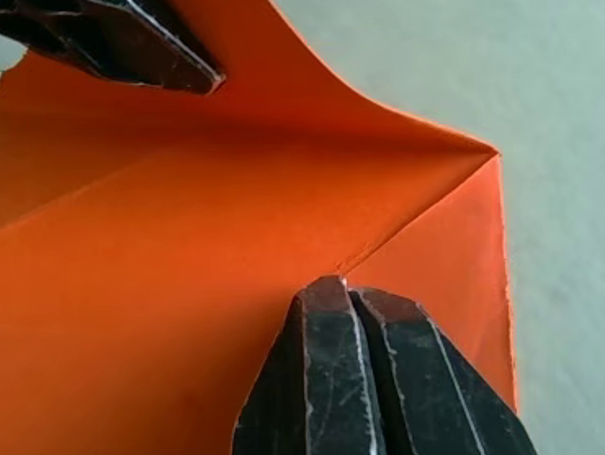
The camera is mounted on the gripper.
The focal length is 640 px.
When the spot at [517, 7] and the spot at [416, 234] are compared by distance to the camera, the closer is the spot at [416, 234].
The z-distance from the camera to the spot at [112, 171] is 12 centimeters.
From the lens, the spot at [147, 267] is about 11 centimeters away.
The spot at [35, 226] lies at roughly 11 centimeters from the camera.
The straight-line distance between the spot at [147, 267] and the spot at [517, 7] is 12 centimeters.
The depth of the spot at [326, 192] is 12 centimeters.
In this image, the depth of the spot at [326, 364] is roughly 7 centimeters.
